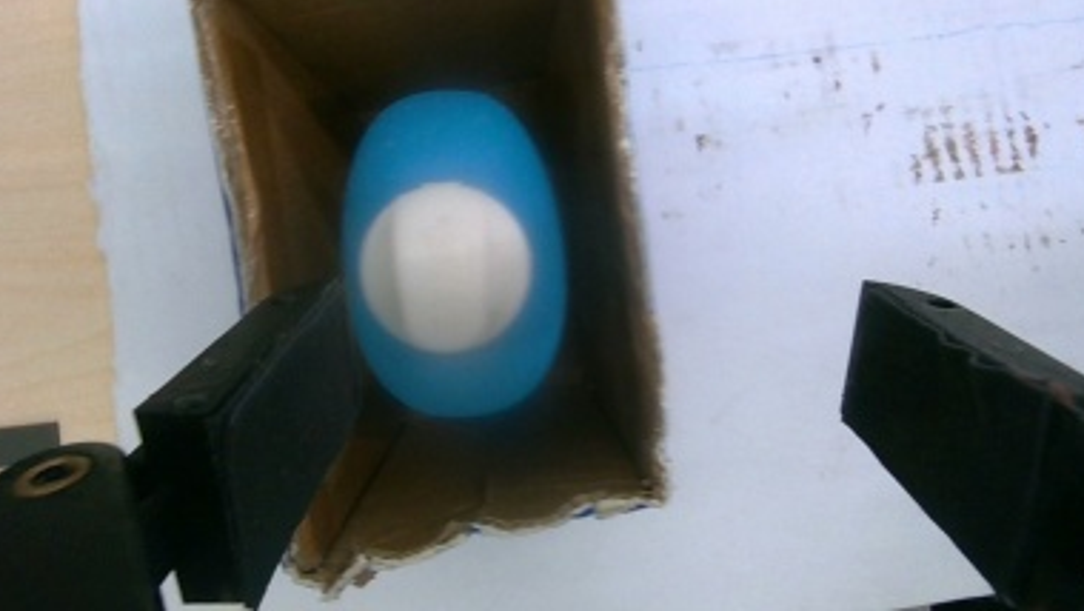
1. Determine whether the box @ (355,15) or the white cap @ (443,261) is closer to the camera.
The white cap
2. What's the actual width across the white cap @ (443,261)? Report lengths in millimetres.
33 mm
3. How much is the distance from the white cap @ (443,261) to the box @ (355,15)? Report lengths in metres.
0.116 m
